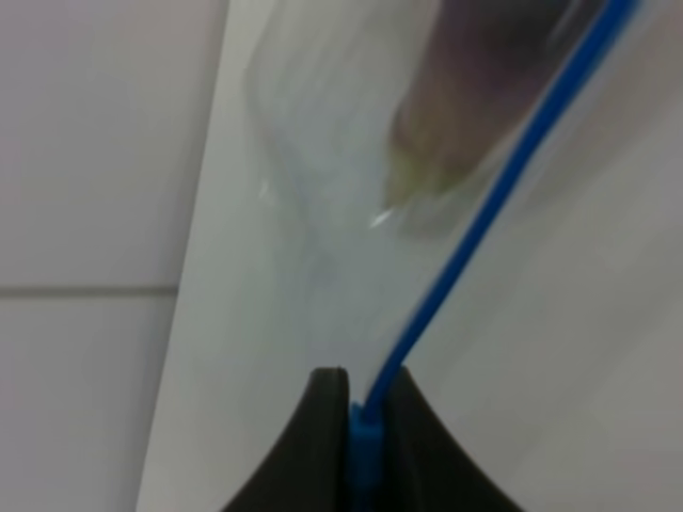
Tell me the distance from the camera to the spot at (x=104, y=331). I need it in cm.
Answer:
40.2
Who's closer to the camera, the spot at (x=45, y=306) or the spot at (x=470, y=468)?
Answer:
spot at (x=470, y=468)
Tell me how far into the scene the spot at (x=632, y=385) sits, measured from the camera. I need it in cm.
Answer:
18.0
what depth is the spot at (x=98, y=424) at
I need it in cm.
Answer:
42.1
Let me check the distance from the spot at (x=98, y=424) to the spot at (x=32, y=123). I need it in cm.
Answer:
19.6
